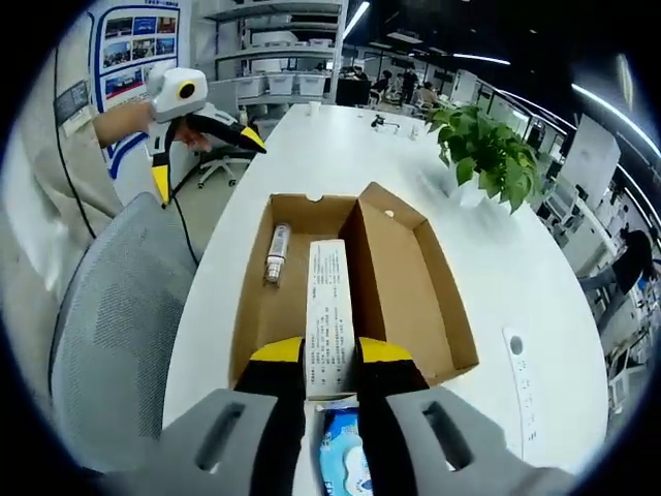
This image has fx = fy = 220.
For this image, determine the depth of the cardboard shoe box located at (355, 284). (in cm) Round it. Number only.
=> 32
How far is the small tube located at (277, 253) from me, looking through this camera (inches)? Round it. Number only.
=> 13
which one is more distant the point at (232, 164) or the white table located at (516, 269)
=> point at (232, 164)
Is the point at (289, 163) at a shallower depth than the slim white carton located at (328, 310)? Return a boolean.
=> false
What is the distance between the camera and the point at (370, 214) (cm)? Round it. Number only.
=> 35
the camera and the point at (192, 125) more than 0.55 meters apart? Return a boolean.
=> false
